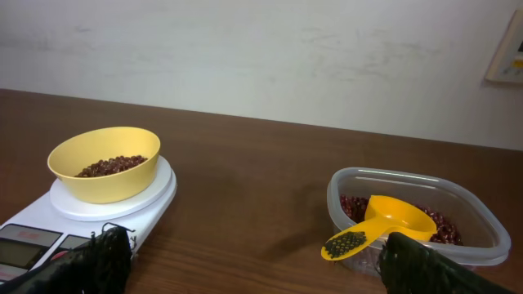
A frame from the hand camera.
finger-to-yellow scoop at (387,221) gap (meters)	0.198
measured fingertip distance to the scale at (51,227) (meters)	0.302
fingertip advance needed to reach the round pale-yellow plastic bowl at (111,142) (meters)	0.262
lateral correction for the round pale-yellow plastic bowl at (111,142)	left
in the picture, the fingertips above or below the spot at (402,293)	above
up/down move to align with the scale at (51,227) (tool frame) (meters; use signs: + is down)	0.129
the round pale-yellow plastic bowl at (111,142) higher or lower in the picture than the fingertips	higher
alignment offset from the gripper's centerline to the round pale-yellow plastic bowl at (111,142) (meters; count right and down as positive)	-0.207, 0.076
